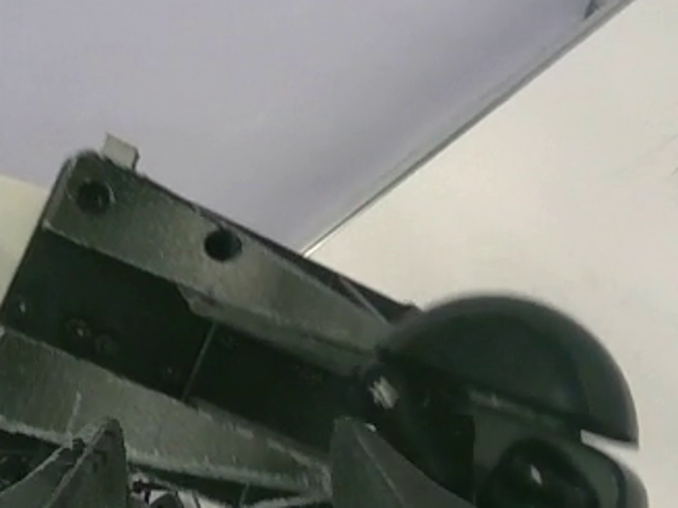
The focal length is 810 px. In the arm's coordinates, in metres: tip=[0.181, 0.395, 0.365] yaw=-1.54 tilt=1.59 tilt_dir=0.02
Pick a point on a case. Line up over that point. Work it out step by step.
Case: at (534, 426)
Going straight down, the gripper lands at: (292, 490)
Error right in the picture: about 0.051 m
Error up in the picture: about -0.010 m, after correcting for the viewing angle (in raw pixels, the point is above the landing spot)
Picture right, in the arm's axes = (cos(yaw), sin(yaw)) = (cos(-1.54), sin(-1.54)) = (0.031, -1.000)
Picture up, in the arm's axes = (-sin(yaw), cos(yaw)) = (1.000, 0.031)
Move = error right * picture right + error up * picture up = 0.051 * (0.031, -1.000) + (-0.010) * (1.000, 0.031) = (-0.008, -0.051) m
Target = tip + move = (0.181, 0.395) + (-0.008, -0.051) = (0.173, 0.344) m
Length of the move = sqrt((-0.008)^2 + (-0.051)^2) = 0.052 m
Lined up before the move (within 0.02 m)? 0.052 >= 0.02, so no
